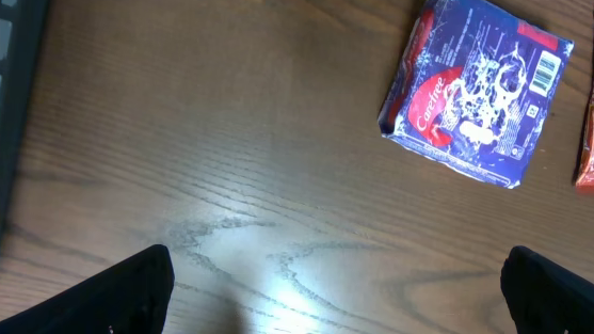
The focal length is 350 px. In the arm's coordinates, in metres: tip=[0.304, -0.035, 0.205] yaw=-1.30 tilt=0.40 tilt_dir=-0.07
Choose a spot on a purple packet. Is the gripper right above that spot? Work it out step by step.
Purple packet: at (465, 109)
Spot straight below the gripper: (301, 161)
Error right in the picture ≈ 0.121 m
Error up in the picture ≈ 0.046 m
Picture right, in the arm's axes = (cos(yaw), sin(yaw)) = (cos(-1.30), sin(-1.30)) = (0.267, -0.964)
Picture up, in the arm's axes = (-sin(yaw), cos(yaw)) = (0.964, 0.267)
Move = error right * picture right + error up * picture up = 0.121 * (0.267, -0.964) + 0.046 * (0.964, 0.267) = (0.077, -0.104) m
Target = tip + move = (0.304, -0.035) + (0.077, -0.104) = (0.381, -0.139) m
Distance to move = sqrt(0.077^2 + (-0.104)^2) = 0.129 m
Lined up (within 0.02 m)? 0.129 >= 0.02, so no
